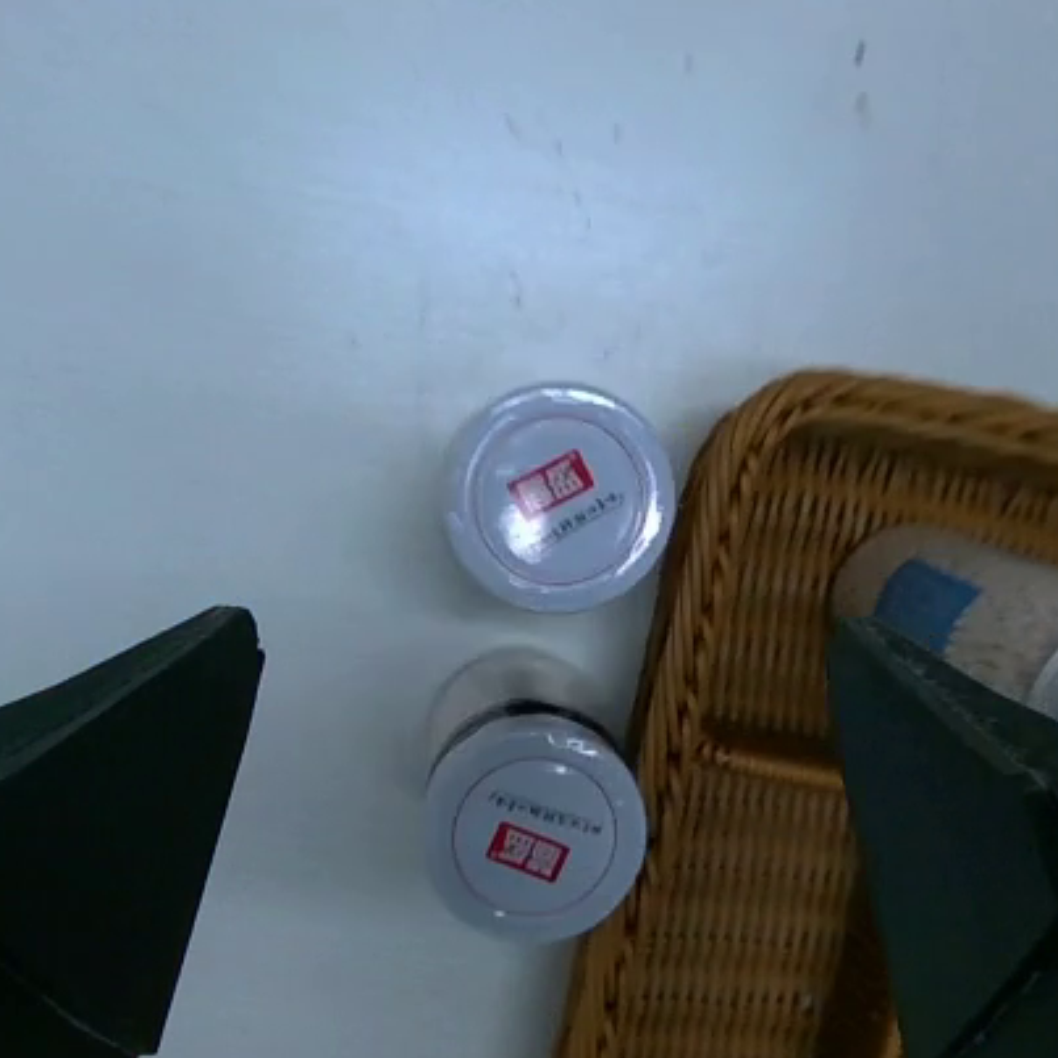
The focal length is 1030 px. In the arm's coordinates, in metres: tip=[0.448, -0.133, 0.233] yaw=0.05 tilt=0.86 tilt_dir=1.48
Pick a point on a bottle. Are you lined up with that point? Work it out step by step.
Bottle: at (531, 794)
Going straight down, the gripper lands at: (484, 569)
Error right in the image ~ 0.012 m
Error up in the image ~ -0.060 m
Image right, in the arm's axes = (cos(yaw), sin(yaw)) = (cos(0.05), sin(0.05)) = (0.999, 0.050)
Image up, in the arm's axes = (-sin(yaw), cos(yaw)) = (-0.050, 0.999)
Move = error right * image right + error up * image up = 0.012 * (0.999, 0.050) + (-0.060) * (-0.050, 0.999) = (0.015, -0.059) m
Goal = tip + move = (0.448, -0.133) + (0.015, -0.059) = (0.463, -0.192) m
Length of the move = sqrt(0.015**2 + (-0.059)**2) = 0.061 m
Lined up (within 0.02 m)? 0.061 >= 0.02, so no
